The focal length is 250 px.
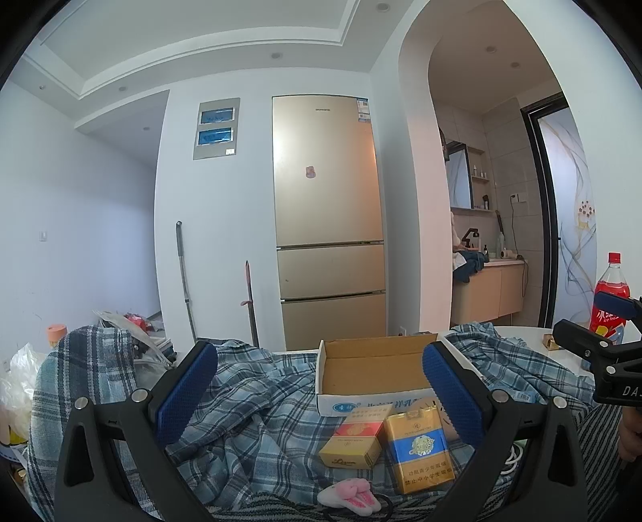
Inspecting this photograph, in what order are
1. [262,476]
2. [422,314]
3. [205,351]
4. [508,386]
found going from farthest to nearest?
1. [422,314]
2. [508,386]
3. [262,476]
4. [205,351]

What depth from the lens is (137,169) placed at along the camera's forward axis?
8.623ft

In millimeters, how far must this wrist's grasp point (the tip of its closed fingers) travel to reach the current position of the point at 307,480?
173

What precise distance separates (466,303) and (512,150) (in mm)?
1534

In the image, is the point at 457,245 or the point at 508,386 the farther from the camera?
the point at 457,245

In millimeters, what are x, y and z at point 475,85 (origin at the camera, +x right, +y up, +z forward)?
(1325, 1590, 1344)

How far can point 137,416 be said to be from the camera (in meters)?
0.050

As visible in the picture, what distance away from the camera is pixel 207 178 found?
4.995ft

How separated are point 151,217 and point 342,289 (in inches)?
135.36

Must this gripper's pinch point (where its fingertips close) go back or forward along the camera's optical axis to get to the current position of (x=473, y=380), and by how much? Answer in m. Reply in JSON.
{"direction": "back", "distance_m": 0.060}

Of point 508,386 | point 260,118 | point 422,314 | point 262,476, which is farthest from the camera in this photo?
point 260,118

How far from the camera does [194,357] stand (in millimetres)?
87

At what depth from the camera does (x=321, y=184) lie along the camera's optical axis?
3.727ft

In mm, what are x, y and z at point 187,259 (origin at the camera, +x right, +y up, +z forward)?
(-942, 80, 1555)

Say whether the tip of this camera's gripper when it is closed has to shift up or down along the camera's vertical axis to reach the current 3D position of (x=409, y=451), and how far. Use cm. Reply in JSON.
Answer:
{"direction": "down", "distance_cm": 13.3}

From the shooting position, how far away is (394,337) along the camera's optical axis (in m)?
0.461

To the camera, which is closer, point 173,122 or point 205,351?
point 205,351

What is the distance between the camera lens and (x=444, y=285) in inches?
53.72

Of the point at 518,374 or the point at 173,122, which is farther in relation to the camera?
the point at 173,122

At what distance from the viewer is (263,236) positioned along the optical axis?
162.4 centimetres

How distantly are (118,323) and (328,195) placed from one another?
3.333 ft

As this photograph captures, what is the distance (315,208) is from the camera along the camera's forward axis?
3.749ft

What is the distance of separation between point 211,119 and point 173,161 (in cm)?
42.4

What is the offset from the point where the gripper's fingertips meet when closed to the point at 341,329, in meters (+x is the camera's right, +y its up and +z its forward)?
(0.101, -0.260, 1.079)

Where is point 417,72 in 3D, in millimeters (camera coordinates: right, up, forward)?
(661, 1352, 1179)

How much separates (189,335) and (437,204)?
190.1 cm

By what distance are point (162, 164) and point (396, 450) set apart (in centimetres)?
203.3
